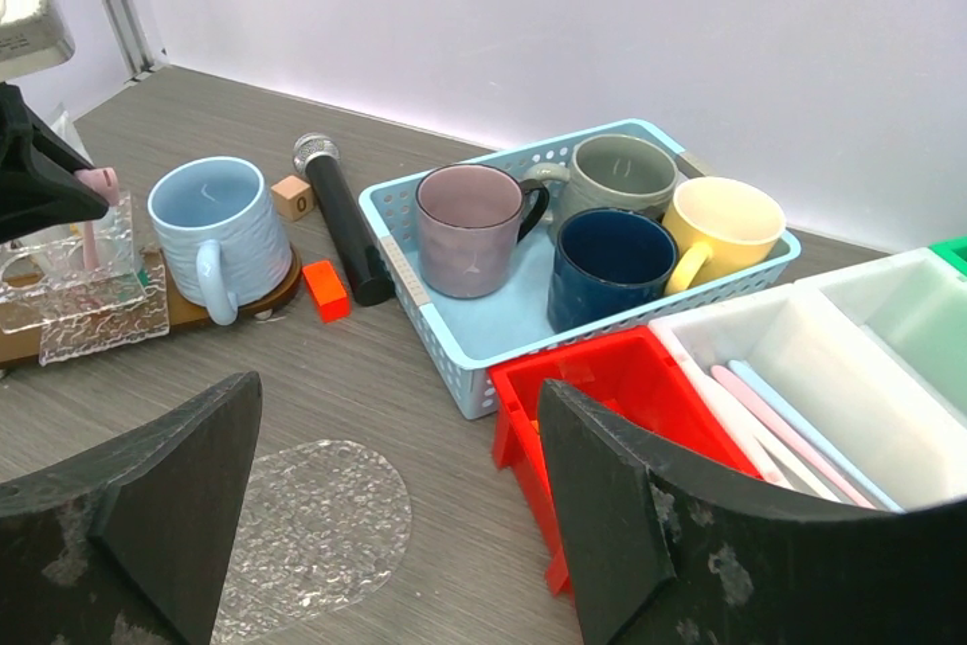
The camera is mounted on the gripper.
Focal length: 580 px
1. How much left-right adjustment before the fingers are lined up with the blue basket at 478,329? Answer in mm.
Right by 65 millimetres.
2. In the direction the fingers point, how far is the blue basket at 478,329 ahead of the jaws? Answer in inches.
9.1 inches.
